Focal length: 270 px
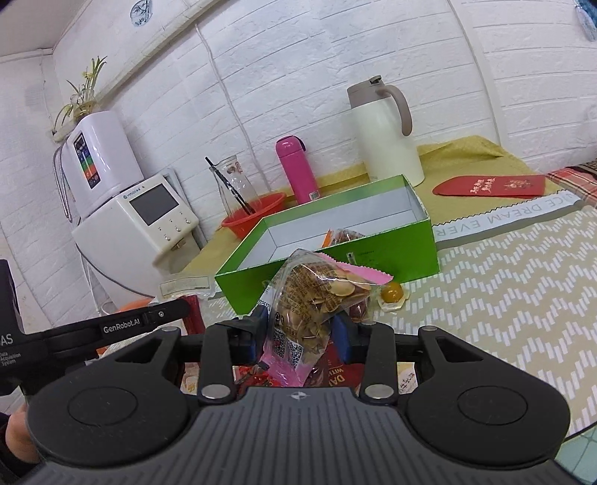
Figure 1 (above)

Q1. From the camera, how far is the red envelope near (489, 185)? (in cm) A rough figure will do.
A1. Approximately 41 centimetres

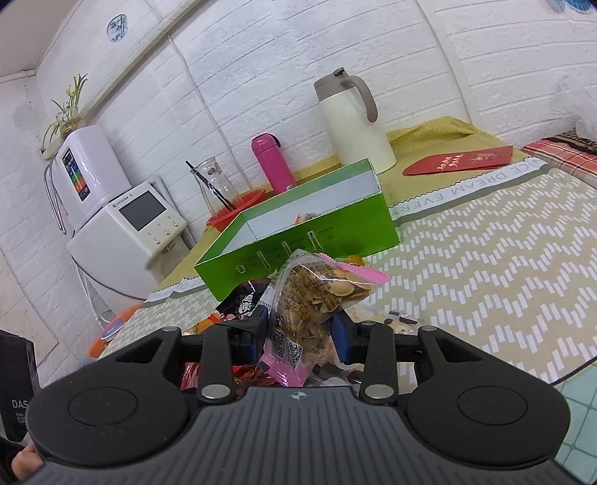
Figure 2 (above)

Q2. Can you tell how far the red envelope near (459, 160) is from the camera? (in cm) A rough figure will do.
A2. Approximately 44 centimetres

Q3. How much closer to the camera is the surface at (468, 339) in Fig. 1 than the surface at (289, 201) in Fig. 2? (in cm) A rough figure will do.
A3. 33 centimetres

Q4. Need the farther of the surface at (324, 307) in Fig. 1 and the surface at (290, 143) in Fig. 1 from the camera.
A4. The surface at (290, 143) in Fig. 1

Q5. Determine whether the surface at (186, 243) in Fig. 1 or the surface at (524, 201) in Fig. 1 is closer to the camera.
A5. The surface at (524, 201) in Fig. 1

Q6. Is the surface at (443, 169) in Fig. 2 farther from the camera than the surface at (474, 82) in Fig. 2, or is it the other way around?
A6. The surface at (474, 82) in Fig. 2

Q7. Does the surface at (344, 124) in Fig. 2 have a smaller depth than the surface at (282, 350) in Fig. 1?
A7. No

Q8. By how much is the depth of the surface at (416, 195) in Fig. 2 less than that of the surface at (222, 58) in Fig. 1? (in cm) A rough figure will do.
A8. 22 centimetres

